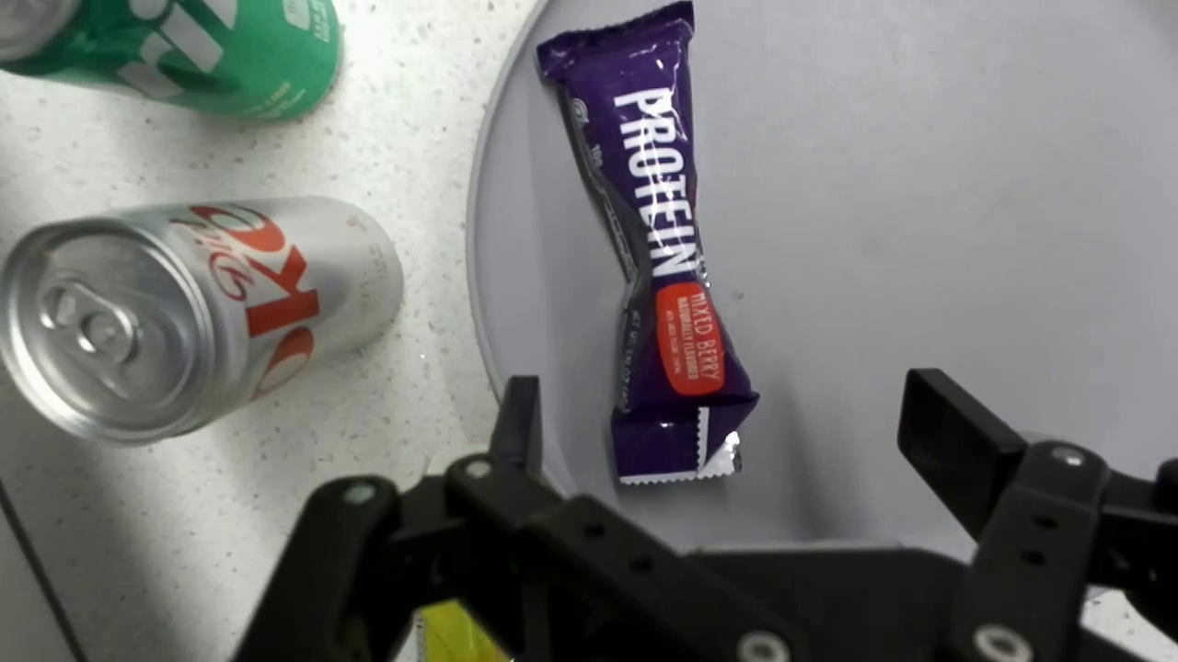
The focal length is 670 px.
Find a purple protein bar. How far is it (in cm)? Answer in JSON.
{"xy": [658, 201], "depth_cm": 19.9}
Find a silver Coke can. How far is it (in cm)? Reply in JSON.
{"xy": [304, 275], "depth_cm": 18.3}
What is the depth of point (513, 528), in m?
0.10
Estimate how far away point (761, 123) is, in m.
0.22
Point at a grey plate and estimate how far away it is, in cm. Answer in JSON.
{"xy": [921, 230], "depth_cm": 21.8}
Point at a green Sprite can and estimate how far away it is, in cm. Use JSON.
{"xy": [268, 55], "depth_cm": 19.5}
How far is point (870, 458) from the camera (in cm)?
23.5
